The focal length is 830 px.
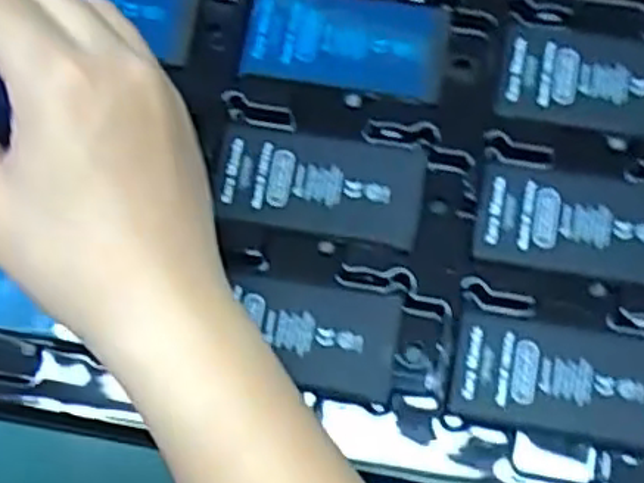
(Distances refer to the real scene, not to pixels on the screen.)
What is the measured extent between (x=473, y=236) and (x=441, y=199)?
0.070 ft

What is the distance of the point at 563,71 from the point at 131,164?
19.3 centimetres

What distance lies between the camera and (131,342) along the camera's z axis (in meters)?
0.242

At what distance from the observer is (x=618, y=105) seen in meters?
0.347

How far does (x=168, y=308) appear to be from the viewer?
0.243m

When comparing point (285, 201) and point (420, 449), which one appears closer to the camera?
point (420, 449)

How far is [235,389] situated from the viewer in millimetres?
250

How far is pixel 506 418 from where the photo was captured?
31.4 centimetres

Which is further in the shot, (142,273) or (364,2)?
(364,2)

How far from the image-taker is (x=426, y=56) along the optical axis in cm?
35.9

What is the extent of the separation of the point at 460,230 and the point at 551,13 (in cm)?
10.1

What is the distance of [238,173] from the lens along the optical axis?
346mm

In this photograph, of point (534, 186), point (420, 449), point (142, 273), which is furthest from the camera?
point (534, 186)

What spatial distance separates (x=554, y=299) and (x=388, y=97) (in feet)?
0.354

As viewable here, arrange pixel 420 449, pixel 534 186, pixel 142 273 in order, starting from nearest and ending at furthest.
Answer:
pixel 142 273 < pixel 420 449 < pixel 534 186

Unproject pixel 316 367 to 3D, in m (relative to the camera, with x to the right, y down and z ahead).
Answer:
(-0.002, 0.050, 0.324)

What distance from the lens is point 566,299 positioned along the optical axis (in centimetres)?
32.5

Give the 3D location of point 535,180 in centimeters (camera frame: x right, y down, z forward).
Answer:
(8.6, -2.4, 34.0)

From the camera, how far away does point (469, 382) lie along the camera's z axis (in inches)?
12.50

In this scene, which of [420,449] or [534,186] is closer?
[420,449]

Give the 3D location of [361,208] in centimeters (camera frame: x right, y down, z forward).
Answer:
(1.6, -1.3, 34.1)

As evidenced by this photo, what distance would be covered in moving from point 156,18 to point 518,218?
0.591 feet

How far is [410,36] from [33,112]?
0.573ft
